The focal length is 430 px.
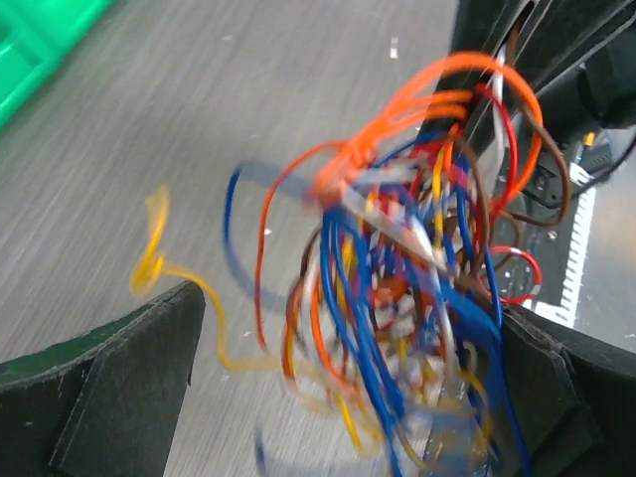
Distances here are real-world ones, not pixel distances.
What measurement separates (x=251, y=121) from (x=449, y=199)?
11.43 inches

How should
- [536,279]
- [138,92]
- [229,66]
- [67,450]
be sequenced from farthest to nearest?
[536,279]
[229,66]
[138,92]
[67,450]

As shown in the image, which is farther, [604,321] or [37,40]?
[604,321]

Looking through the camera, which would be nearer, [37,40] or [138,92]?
[37,40]

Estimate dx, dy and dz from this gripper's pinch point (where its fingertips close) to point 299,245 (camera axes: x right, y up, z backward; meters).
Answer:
(-0.020, 0.013, -0.203)

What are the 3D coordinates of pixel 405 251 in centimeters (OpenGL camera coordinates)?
(2.0, -0.3, -9.8)

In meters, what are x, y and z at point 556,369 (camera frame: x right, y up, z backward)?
(0.048, -0.026, -0.082)

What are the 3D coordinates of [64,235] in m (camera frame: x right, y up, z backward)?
(-0.174, 0.002, -0.303)

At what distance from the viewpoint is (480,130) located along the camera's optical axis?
0.112 metres

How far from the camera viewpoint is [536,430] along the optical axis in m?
0.092

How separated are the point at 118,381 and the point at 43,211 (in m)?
0.259

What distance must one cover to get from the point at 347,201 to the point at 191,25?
0.341 metres

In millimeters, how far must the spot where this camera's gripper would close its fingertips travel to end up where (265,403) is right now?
203

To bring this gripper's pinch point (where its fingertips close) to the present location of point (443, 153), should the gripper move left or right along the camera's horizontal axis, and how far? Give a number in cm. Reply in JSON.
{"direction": "right", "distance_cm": 2.6}

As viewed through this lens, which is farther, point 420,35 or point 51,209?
point 420,35

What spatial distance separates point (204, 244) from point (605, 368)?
0.964ft

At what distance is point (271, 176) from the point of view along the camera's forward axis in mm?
359

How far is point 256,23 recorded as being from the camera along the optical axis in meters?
0.388

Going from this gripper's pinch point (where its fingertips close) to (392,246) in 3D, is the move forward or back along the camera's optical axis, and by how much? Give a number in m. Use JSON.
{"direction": "back", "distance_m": 0.050}

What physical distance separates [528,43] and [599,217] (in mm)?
457

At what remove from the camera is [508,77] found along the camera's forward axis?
0.098 metres

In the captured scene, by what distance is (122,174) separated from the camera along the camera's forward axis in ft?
1.063

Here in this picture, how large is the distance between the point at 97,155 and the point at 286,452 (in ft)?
0.844

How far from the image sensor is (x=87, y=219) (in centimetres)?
31.0

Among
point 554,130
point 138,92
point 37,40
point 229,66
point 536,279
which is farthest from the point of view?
point 554,130

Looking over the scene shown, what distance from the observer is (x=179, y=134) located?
1.127 feet

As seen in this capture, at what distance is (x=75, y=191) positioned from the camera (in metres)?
0.312
